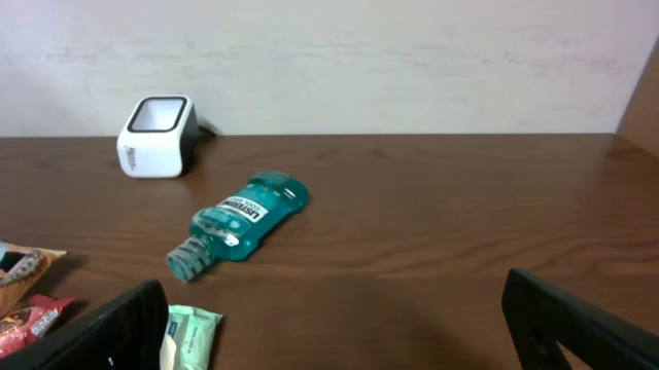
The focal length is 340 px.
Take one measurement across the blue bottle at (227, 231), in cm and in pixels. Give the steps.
True size ≈ 17.7 cm
Edges: (169, 268), (302, 184)
Size in pixels = √((302 − 169)² + (268 − 184)²) = 157 px
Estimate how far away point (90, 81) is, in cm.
56.3
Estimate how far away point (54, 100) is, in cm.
58.1
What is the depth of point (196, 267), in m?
0.31
